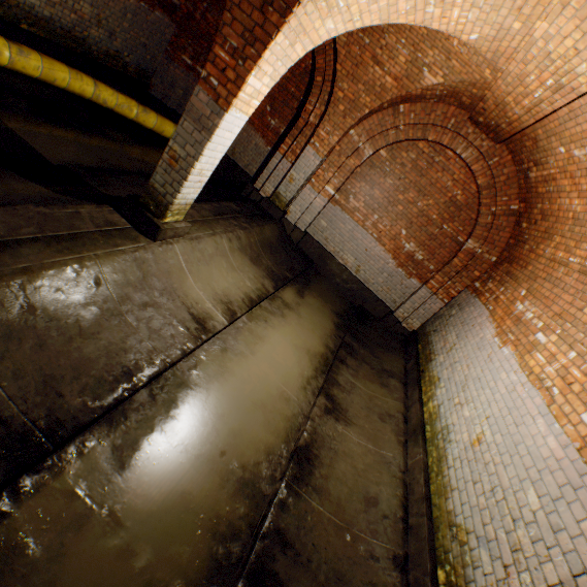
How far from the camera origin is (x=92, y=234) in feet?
11.9

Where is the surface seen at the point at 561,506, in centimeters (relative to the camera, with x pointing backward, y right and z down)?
(-252, 207, 164)

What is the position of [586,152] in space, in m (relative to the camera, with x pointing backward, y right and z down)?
(-4.11, 3.68, -1.77)

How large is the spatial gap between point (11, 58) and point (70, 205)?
3604 millimetres

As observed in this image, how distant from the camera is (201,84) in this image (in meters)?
3.62

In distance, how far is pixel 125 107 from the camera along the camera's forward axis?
7.06m

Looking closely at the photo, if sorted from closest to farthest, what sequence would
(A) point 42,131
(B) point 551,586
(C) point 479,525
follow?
(B) point 551,586 < (C) point 479,525 < (A) point 42,131

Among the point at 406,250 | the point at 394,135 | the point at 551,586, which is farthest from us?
the point at 406,250

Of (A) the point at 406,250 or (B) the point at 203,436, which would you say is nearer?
(B) the point at 203,436

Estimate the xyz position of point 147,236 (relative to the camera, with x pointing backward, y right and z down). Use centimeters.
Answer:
(-425, -187, -72)

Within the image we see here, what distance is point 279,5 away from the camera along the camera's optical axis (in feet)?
10.1

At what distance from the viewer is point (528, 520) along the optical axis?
8.68 feet

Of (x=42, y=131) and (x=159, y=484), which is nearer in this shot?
(x=159, y=484)

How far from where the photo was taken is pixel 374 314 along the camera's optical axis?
8920mm

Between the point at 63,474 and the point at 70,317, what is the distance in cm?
129

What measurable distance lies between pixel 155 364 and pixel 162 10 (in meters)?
8.59

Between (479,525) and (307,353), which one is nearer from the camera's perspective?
(479,525)

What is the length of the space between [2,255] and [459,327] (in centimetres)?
682

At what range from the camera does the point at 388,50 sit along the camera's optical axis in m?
5.95

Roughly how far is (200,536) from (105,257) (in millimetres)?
2772

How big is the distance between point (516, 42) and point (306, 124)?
4.97 metres

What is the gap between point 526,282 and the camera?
5403mm

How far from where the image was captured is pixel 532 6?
122 inches
